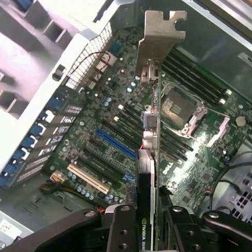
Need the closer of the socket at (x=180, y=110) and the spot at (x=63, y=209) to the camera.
the spot at (x=63, y=209)
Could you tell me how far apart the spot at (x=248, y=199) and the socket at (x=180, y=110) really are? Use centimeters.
20.9 cm
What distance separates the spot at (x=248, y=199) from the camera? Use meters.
0.373 m
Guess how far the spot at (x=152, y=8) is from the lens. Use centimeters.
30.5 cm
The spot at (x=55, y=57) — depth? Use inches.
16.0 in
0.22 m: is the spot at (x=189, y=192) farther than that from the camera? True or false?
true
